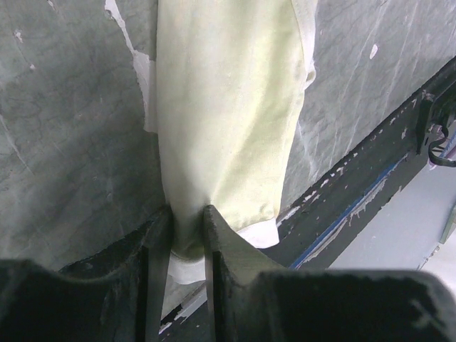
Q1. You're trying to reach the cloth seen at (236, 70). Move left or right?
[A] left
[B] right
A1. [B]

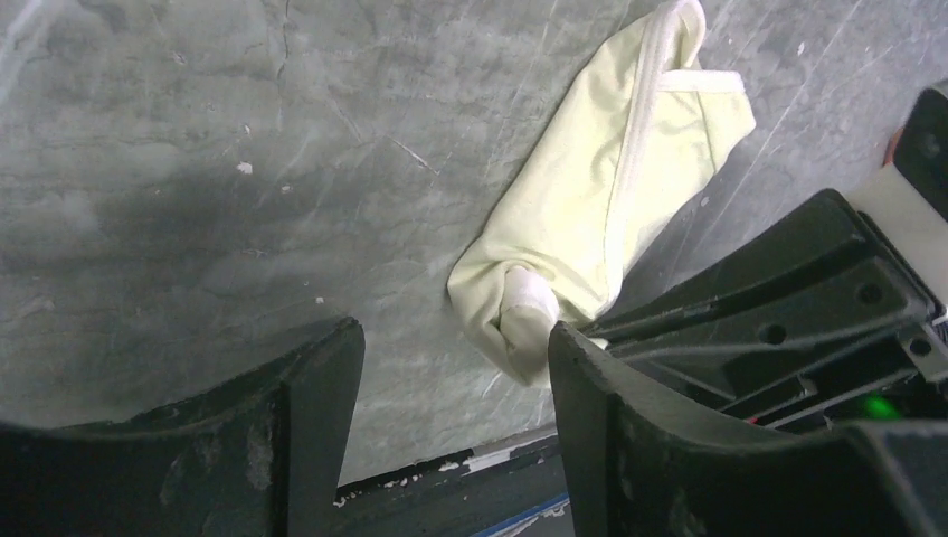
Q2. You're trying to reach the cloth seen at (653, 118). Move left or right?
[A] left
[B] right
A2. [B]

